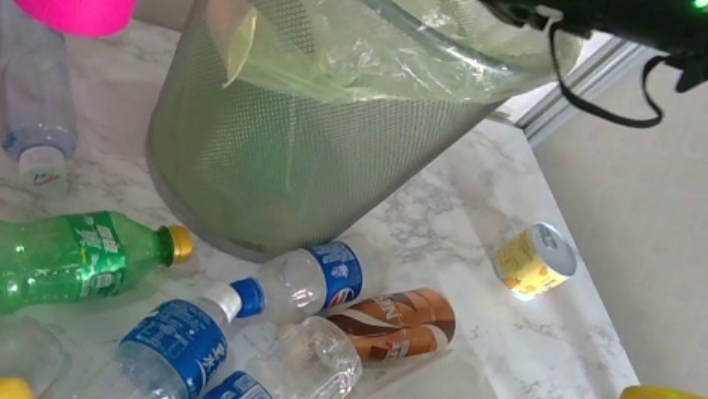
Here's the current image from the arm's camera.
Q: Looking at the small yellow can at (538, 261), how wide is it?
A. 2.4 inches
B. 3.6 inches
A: B. 3.6 inches
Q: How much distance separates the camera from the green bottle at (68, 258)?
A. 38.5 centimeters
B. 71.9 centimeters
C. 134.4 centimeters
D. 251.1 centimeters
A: A. 38.5 centimeters
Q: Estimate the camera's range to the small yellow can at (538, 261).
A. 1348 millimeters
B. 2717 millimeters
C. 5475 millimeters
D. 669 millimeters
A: D. 669 millimeters
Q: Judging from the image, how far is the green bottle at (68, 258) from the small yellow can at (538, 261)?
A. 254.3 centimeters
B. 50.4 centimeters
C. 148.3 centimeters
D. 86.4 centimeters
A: B. 50.4 centimeters
